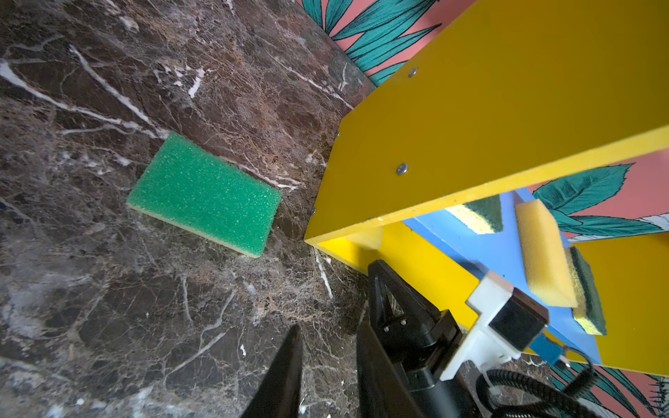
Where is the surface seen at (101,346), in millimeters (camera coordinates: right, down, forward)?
(-159, 95, 165)

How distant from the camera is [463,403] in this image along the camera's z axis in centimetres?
19.8

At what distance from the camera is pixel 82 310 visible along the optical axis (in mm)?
163

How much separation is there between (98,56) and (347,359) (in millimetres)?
376

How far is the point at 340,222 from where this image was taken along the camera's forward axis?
23.4 centimetres

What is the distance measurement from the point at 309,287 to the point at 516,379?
19.2cm

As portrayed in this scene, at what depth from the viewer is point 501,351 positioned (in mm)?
186

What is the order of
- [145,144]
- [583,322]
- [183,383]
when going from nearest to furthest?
[183,383] < [145,144] < [583,322]

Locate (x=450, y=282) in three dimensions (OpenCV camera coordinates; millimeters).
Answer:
(220, 136, 423)

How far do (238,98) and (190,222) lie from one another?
6.07 inches

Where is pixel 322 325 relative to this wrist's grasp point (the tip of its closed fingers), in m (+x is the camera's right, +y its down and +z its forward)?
(-0.006, 0.081, 0.173)

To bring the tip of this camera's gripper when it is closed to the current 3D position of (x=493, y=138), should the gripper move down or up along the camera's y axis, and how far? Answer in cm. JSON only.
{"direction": "up", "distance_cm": 8.6}

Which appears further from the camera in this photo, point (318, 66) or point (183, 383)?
point (318, 66)

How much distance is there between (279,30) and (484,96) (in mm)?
313

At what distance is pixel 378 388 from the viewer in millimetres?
62

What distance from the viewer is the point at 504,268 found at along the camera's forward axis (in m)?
0.250

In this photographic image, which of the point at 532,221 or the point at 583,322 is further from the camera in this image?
the point at 583,322

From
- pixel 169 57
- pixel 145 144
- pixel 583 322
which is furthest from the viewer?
pixel 583 322

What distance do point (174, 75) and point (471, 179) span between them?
0.286 meters

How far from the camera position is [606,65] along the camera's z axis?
0.361 feet

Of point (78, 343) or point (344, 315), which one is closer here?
point (78, 343)

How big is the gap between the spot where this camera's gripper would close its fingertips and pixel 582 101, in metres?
0.155

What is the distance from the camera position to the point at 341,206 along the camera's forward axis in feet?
0.808

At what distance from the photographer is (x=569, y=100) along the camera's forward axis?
0.115 metres

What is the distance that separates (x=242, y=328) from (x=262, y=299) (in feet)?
0.095

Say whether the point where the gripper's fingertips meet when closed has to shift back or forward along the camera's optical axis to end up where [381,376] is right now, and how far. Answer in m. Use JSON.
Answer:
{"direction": "back", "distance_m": 0.028}

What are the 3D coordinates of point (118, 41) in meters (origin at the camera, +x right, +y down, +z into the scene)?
(-0.196, -0.140, 0.220)
